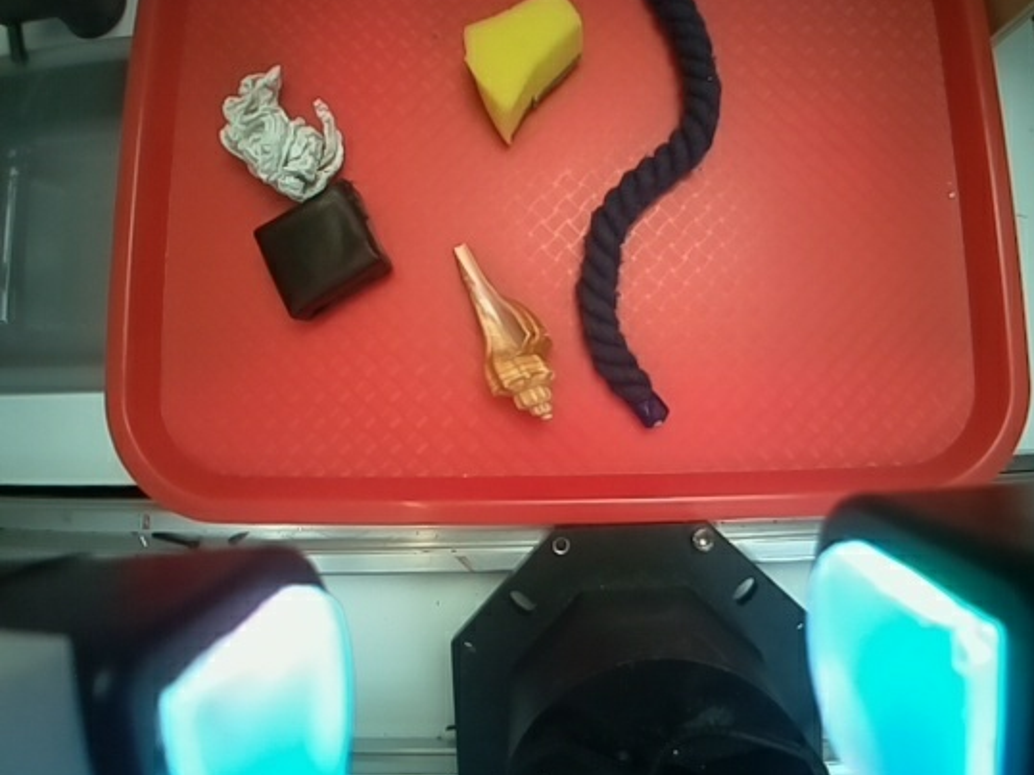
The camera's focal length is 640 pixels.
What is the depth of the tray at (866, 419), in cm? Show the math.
Physical span ≈ 40.9 cm
Edge pixels: (117, 201), (1010, 201)
Apparent span = 1010 - 117 = 893 px
Distance = focal length · physical span / apparent span = 640 · 40.9 / 893 = 29.3 cm
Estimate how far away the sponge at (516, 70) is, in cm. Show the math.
Physical span ≈ 5.2 cm
Edge pixels: (479, 89), (582, 37)
Apparent span = √((582 - 479)² + (89 - 37)²) = 115 px
Distance = focal length · physical span / apparent span = 640 · 5.2 / 115 = 28.9 cm
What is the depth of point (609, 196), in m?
0.283
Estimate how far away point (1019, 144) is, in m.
0.311
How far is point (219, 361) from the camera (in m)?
0.276
